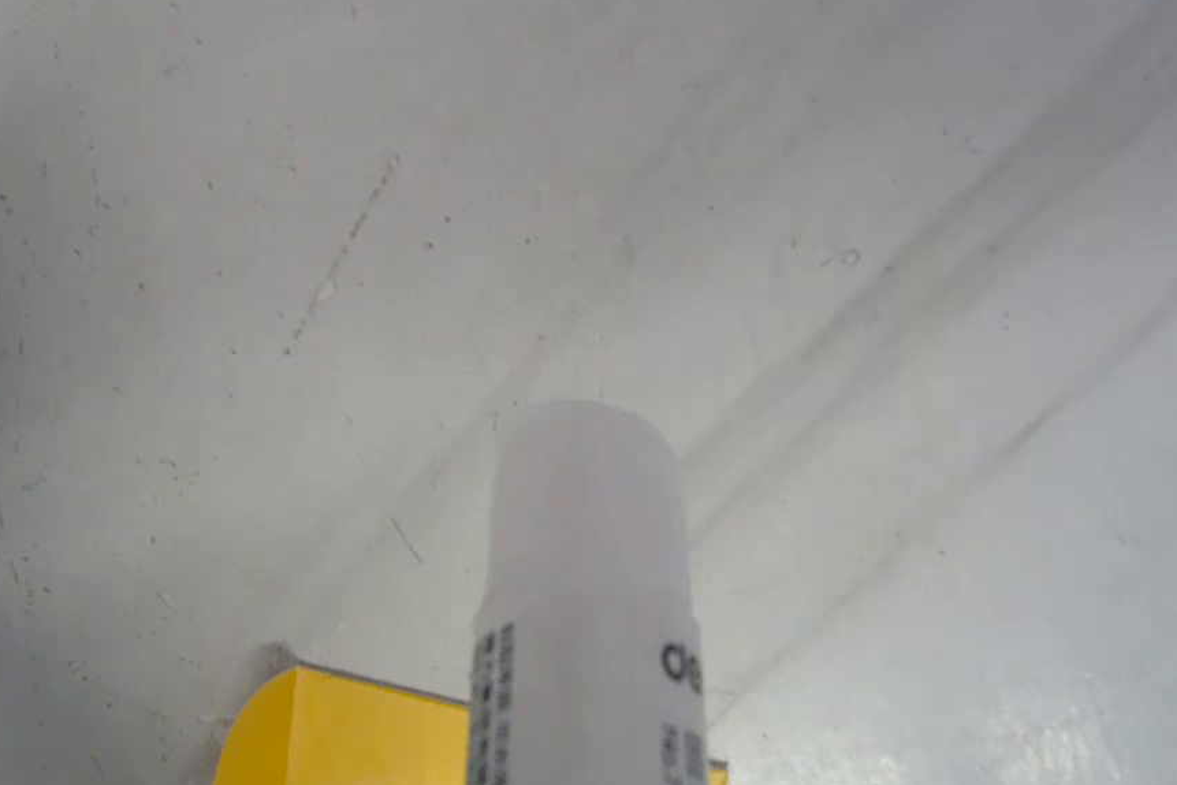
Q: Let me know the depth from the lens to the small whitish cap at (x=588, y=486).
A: Approx. 4 in
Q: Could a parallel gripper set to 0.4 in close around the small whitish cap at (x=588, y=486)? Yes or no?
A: No
